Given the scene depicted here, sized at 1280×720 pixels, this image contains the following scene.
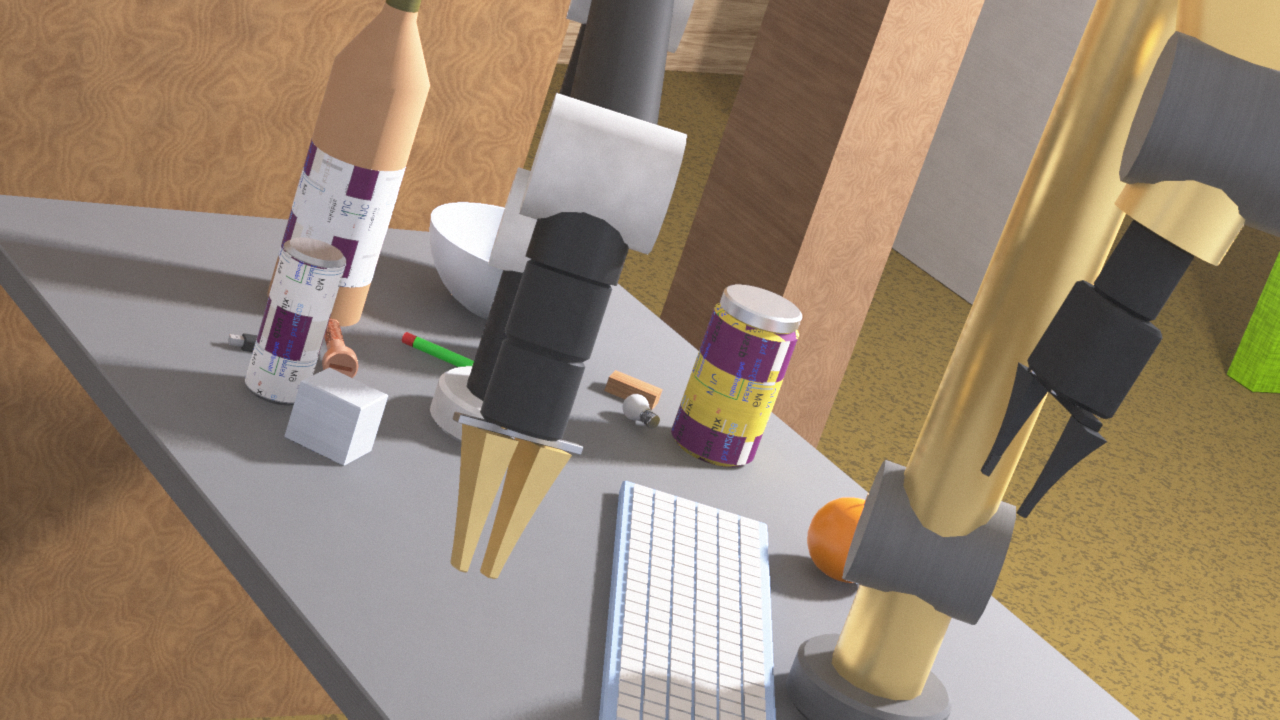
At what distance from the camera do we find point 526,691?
1.834 meters

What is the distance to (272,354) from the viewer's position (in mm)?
2135

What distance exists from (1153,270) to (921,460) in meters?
0.365

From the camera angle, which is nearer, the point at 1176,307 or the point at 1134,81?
the point at 1134,81

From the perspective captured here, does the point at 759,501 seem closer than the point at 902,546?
No

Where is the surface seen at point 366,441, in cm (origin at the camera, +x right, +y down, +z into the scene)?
(-22.3, 6.6, 210.6)

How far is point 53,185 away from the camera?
257.9 cm

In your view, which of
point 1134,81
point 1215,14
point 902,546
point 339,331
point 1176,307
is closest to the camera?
point 1215,14

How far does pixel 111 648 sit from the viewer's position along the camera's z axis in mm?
2889

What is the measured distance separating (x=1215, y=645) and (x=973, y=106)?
5.546ft

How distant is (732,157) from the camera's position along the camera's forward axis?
3.835 meters

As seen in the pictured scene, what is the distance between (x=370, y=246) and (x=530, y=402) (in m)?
0.620

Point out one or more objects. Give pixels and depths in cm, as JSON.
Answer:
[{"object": "keyboard", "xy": [687, 613], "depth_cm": 199.4}, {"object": "bolt", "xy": [338, 351], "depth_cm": 222.4}]

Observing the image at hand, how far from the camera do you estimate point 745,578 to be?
208.8 centimetres

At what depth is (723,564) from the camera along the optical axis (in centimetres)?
210.0

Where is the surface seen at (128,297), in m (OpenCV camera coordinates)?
(-0.448, -0.055, 2.263)

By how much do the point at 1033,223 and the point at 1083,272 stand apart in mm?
50

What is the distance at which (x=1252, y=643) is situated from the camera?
4.261 m
